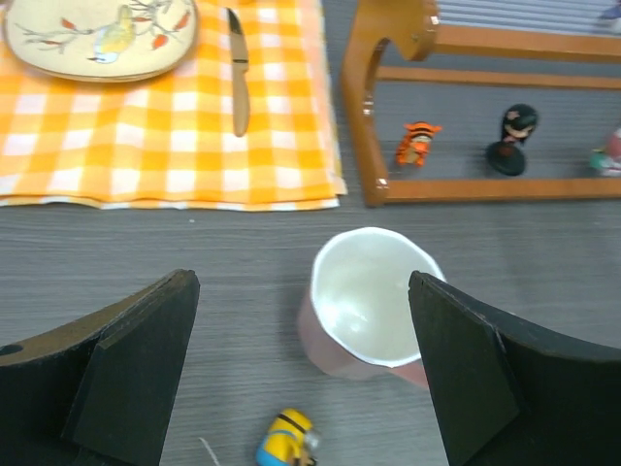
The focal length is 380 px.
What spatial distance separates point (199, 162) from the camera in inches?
14.37

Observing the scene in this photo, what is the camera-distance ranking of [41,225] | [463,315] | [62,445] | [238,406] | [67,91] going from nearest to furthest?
[62,445]
[463,315]
[238,406]
[41,225]
[67,91]

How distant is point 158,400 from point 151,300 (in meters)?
0.030

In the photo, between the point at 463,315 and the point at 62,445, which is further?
the point at 463,315

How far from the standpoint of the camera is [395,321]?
0.901 feet

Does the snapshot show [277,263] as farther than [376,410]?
Yes

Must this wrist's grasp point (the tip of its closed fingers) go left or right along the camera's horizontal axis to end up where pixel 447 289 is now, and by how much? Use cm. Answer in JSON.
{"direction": "right", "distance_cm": 4.6}

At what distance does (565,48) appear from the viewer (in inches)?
11.08

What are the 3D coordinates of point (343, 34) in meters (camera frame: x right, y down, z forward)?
(0.042, -0.267, 0.504)

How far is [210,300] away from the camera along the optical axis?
1.021ft

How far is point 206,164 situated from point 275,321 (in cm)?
16.5

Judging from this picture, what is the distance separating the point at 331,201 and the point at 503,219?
186mm

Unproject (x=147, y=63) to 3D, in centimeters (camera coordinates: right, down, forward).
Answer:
(-17.7, -18.5, 40.7)

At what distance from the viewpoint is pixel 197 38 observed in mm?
435

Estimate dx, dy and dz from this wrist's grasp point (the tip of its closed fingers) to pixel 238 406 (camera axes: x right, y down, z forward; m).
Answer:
(-0.050, 0.107, 0.129)

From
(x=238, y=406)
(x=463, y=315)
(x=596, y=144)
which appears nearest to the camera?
(x=463, y=315)

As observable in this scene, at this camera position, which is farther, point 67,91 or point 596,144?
point 596,144

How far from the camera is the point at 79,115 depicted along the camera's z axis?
0.372m

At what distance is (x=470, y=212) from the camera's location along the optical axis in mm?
395

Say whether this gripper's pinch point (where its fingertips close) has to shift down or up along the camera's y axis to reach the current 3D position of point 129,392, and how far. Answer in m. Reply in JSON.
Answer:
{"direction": "down", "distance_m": 0.020}

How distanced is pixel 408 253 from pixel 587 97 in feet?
1.518

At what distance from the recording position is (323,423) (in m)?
0.281

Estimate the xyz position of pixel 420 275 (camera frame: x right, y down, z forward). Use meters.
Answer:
(0.040, 0.015, 0.138)

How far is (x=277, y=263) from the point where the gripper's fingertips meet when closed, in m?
0.188

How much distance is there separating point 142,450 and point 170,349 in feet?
0.095

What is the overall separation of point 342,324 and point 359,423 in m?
0.074

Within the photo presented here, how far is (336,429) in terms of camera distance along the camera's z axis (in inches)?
11.05
